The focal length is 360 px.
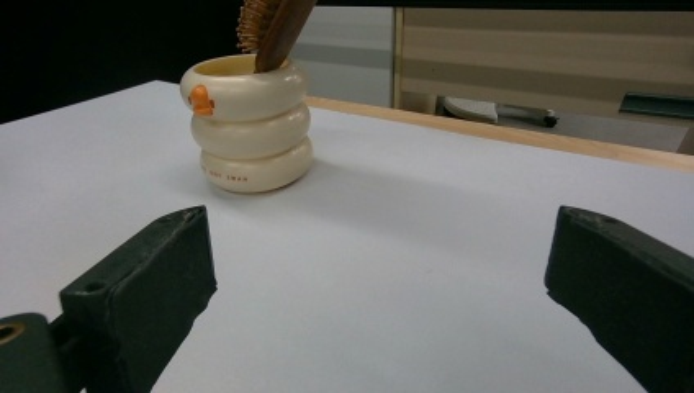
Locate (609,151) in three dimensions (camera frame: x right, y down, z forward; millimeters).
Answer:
(297, -50, 398)

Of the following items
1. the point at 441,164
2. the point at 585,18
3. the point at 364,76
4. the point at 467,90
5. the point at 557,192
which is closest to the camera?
the point at 557,192

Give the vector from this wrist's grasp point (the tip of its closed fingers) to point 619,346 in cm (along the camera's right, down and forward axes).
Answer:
(4.8, 2.5, -3.8)

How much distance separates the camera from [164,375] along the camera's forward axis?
0.171 metres

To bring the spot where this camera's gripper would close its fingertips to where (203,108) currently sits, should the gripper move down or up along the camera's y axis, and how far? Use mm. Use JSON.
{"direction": "up", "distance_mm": 70}

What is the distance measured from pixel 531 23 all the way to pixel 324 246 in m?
1.263

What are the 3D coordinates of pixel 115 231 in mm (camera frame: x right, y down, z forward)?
(-176, 27, 270)

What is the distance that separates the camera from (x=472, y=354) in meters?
0.175

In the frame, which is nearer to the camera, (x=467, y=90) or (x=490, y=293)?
(x=490, y=293)

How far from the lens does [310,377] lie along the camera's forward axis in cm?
16.8

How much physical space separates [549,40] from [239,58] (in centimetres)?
120.6

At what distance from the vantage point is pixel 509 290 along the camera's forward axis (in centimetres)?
20.7

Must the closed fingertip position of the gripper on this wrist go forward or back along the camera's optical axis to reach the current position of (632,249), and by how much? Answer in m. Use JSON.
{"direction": "back", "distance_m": 0.042}

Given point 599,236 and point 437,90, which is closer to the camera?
point 599,236

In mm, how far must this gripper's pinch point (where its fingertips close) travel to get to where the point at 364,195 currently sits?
189

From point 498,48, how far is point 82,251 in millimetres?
1360

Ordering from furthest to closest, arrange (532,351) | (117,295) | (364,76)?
(364,76) → (532,351) → (117,295)

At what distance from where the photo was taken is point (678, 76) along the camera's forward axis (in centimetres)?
104.8

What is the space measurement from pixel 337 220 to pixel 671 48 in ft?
4.231

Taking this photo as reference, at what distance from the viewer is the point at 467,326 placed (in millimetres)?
188

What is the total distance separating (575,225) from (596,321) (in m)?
0.022

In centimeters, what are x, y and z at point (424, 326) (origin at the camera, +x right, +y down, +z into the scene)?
(4.2, 7.0, 18.9)

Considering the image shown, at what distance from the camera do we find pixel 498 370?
0.167 metres

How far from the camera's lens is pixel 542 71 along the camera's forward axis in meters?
1.225

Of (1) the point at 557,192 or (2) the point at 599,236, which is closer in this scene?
(2) the point at 599,236

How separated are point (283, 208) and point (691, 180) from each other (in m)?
0.342

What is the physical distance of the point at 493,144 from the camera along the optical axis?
0.375 m
